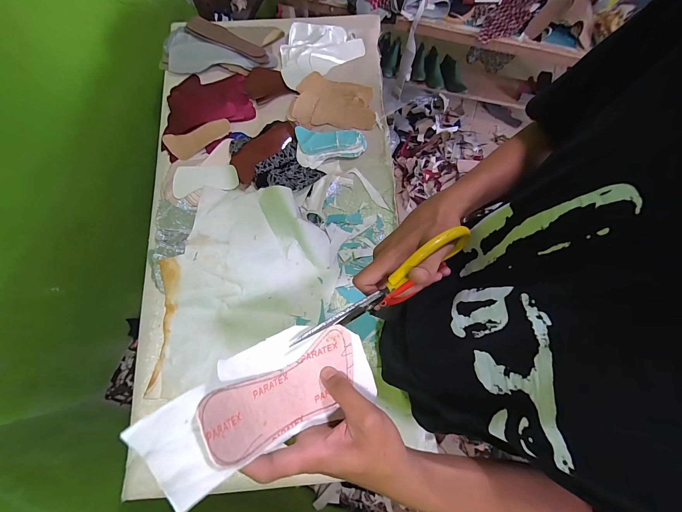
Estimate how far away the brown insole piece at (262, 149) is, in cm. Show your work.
Edges: (293, 125), (238, 181)
Physical span ≈ 20.0 cm
Span in the image = √((293 - 238)² + (181 - 125)²) = 78 px
Focal length ≈ 300 px
Distance from the camera = focal length · physical span / span in the image = 300 · 20.0 / 78 = 76.9 cm
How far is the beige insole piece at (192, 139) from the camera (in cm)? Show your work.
Edges: (163, 144), (230, 126)
Physical span ≈ 18.1 cm
Span in the image = √((230 - 163)² + (144 - 126)²) = 69 px
Distance from the camera = focal length · physical span / span in the image = 300 · 18.1 / 69 = 78.7 cm
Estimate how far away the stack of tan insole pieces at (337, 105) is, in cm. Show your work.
Edges: (294, 99), (375, 122)
Physical span ≈ 22.6 cm
Span in the image = √((375 - 294)² + (122 - 99)²) = 84 px
Distance from the camera = focal length · physical span / span in the image = 300 · 22.6 / 84 = 80.7 cm
